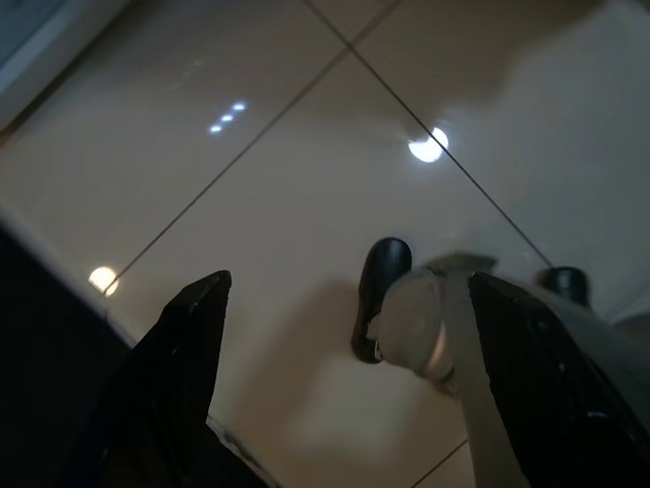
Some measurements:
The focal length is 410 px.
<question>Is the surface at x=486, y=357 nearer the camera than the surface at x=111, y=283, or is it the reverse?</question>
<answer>surface at x=486, y=357</answer>
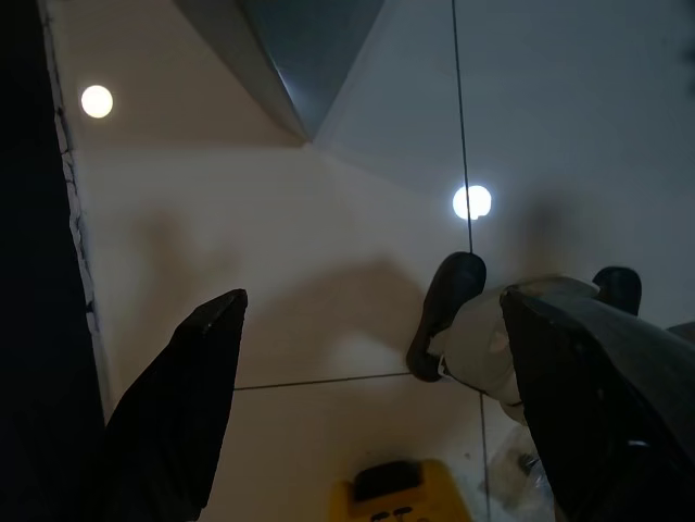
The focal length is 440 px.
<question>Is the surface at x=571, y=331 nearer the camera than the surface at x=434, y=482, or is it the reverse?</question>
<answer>surface at x=571, y=331</answer>
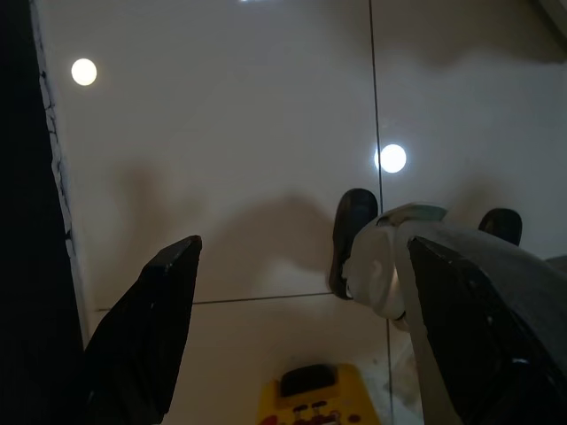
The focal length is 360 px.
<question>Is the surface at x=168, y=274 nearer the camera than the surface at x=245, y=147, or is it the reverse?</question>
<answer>surface at x=168, y=274</answer>
